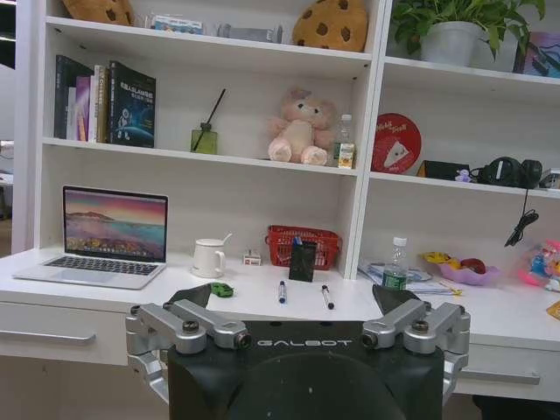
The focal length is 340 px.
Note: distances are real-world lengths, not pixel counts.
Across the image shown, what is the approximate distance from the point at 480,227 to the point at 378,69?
2.469 ft

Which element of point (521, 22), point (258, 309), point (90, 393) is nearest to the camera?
point (258, 309)

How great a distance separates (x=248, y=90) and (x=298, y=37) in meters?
0.249

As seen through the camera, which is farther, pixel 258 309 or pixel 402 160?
pixel 402 160

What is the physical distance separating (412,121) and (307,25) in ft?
1.659

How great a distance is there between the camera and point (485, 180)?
3.785 feet

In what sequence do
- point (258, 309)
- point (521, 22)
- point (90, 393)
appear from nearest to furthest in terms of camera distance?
point (258, 309) → point (521, 22) → point (90, 393)

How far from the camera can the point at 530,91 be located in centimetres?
112.5

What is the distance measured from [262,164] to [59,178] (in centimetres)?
68.0

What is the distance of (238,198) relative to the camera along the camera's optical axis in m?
1.282

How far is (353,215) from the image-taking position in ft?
3.478

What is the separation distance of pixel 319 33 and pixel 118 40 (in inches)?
25.05

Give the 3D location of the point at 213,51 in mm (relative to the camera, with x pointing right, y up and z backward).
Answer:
(-194, 501, -1058)

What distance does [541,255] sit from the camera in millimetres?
1222

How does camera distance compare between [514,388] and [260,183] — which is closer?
[514,388]

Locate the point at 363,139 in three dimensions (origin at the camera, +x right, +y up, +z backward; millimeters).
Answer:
(263, 220, -1035)

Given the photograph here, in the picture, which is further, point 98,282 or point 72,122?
point 72,122

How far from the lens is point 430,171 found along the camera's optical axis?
3.879ft

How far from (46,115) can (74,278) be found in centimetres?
54.1

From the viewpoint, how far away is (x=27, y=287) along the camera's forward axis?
2.449ft

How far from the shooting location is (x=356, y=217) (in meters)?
1.060

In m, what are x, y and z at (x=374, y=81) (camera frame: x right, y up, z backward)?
(0.291, 0.390, -1.016)

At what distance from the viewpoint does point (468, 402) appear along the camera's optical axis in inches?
50.97
